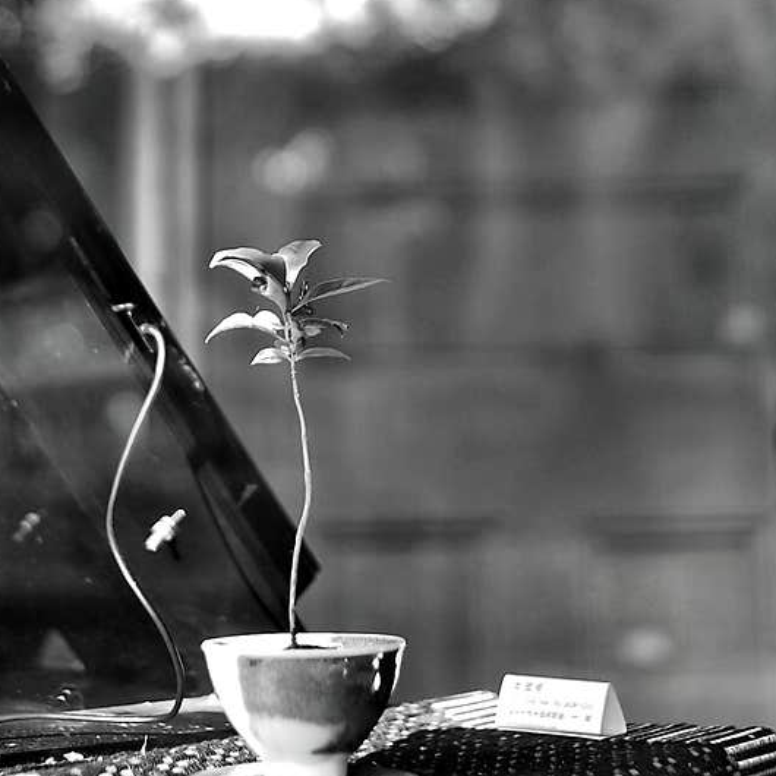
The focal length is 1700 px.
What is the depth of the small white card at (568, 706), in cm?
127.4
